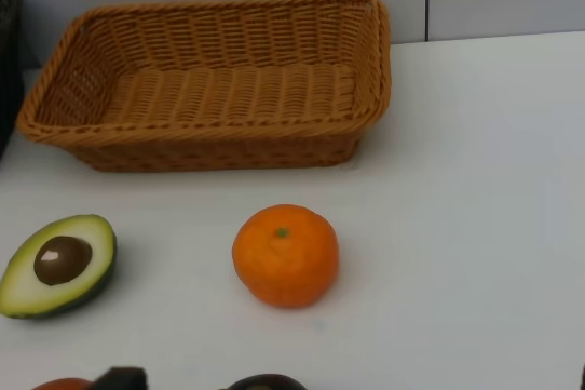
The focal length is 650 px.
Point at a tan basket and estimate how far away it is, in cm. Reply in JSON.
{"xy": [211, 89], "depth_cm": 65.4}
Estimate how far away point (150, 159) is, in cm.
55.1
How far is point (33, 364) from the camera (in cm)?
45.1
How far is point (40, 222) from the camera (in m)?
0.548
